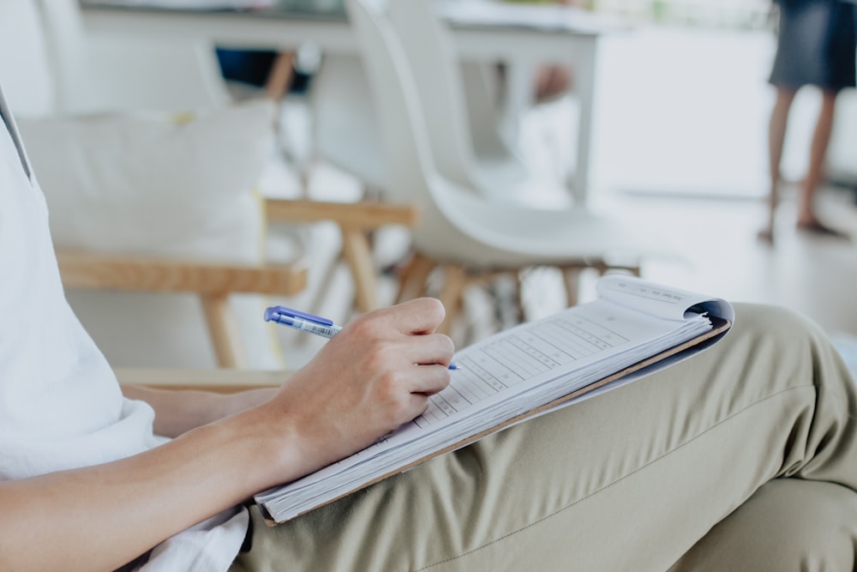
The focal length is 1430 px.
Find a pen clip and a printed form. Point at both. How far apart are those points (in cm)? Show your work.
Pen clip: pixel (295, 315), depth ≈ 86.7 cm
Printed form: pixel (517, 382), depth ≈ 82.3 cm
Gap in the image plane ≈ 13.7 cm
Depth gap = 86.7 − 82.3 = 4.4 cm
Total distance = √(gap in the image plane² + depth gap²) = √(13.7² + 4.4²) = 14.4 cm
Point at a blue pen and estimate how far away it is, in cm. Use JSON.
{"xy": [306, 322], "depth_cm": 87.1}
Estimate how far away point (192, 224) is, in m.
1.229
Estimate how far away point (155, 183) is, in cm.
121.3
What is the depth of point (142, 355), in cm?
126.7
